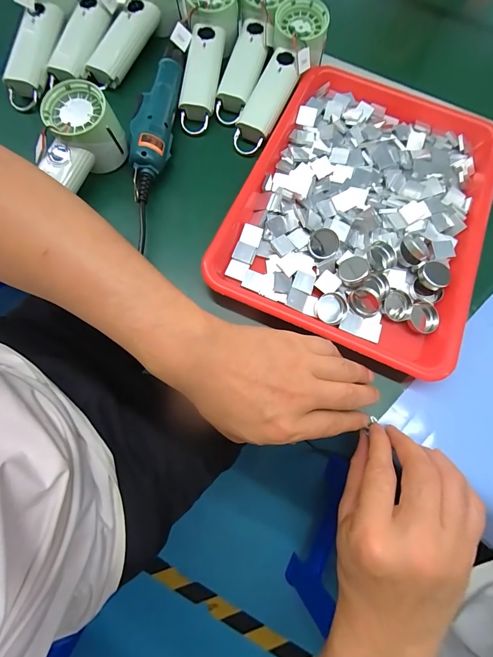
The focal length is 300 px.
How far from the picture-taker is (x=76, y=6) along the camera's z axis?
0.356m

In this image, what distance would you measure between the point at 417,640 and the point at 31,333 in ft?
1.656

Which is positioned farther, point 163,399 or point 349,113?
point 163,399

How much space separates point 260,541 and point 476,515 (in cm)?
90.6

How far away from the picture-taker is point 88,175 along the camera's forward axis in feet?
1.105

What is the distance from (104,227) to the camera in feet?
0.738

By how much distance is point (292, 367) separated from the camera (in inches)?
8.90

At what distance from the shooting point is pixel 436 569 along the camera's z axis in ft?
0.626

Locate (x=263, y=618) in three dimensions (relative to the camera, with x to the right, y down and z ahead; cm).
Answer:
(4.7, 79.2, 88.1)

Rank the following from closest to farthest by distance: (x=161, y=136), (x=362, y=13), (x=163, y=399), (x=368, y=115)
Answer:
(x=161, y=136), (x=368, y=115), (x=163, y=399), (x=362, y=13)

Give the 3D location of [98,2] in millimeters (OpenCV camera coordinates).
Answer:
(-182, -402, 349)

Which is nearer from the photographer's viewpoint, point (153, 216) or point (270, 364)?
point (270, 364)

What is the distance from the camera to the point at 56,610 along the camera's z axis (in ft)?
1.063

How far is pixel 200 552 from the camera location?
3.141 ft

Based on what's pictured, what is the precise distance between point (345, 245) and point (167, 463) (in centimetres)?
35.3

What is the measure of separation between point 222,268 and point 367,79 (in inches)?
12.21

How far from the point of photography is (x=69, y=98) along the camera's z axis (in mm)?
290

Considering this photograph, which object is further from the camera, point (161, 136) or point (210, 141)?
point (210, 141)

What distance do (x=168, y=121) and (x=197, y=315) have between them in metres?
0.258

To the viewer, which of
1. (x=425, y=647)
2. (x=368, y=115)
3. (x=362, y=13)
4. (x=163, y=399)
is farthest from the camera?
(x=362, y=13)

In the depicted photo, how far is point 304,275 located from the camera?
0.982 ft

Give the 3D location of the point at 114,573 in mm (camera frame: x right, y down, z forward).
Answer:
(-155, 288, 380)
